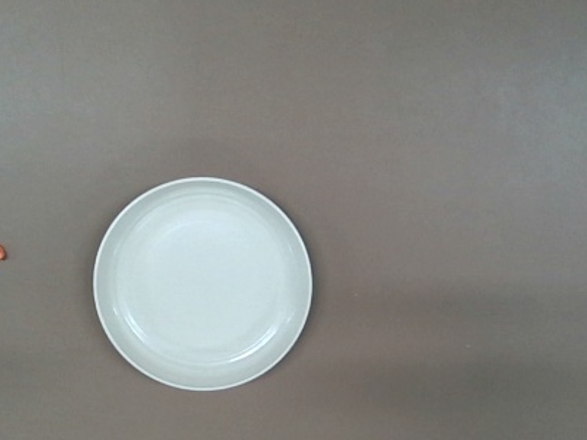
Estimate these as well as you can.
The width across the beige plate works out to 20.1 cm.
